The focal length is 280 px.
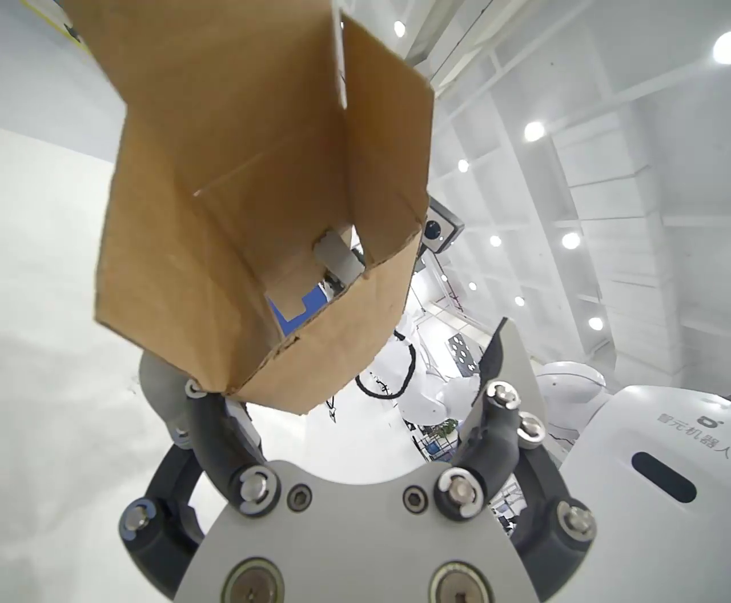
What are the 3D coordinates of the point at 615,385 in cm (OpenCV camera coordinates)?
(847.8, 250.9, 842.7)

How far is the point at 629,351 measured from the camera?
7507 mm

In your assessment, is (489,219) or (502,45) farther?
(489,219)

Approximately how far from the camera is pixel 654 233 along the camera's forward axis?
5.72 metres

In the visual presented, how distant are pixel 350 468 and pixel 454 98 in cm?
1059.1

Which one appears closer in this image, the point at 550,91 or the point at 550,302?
the point at 550,91

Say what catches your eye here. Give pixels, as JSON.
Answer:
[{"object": "carton", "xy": [229, 171]}]

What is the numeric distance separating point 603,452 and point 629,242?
886.1 cm

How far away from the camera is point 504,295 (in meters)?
9.97

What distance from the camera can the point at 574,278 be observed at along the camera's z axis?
26.130 feet

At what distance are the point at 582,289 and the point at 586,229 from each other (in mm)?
1913

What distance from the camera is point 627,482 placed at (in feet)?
0.94

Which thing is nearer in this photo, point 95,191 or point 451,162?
point 95,191

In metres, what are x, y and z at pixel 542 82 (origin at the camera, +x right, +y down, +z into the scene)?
(4.750, -5.770, 6.458)

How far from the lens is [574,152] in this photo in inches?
261.91

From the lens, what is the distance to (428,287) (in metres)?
10.05

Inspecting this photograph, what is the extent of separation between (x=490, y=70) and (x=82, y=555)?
1038.6 centimetres

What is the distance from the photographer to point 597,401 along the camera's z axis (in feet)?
1.49
